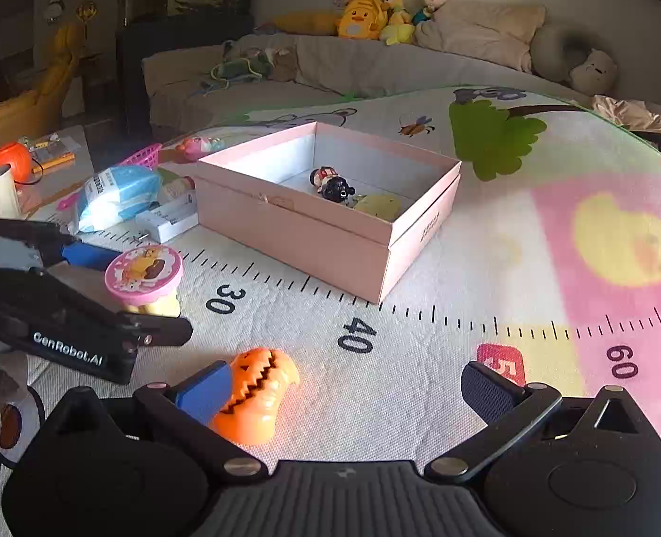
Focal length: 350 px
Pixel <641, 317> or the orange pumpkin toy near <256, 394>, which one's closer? Pretty sure it's the orange pumpkin toy near <256, 394>.
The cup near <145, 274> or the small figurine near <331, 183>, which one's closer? Pretty sure it's the cup.
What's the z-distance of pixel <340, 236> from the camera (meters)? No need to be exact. 0.24 meters from the camera.
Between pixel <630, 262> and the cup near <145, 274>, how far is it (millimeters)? I get 378 millimeters.
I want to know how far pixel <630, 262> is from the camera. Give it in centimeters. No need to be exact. Looks like 22 centimeters.
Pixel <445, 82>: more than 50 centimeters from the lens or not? Yes.
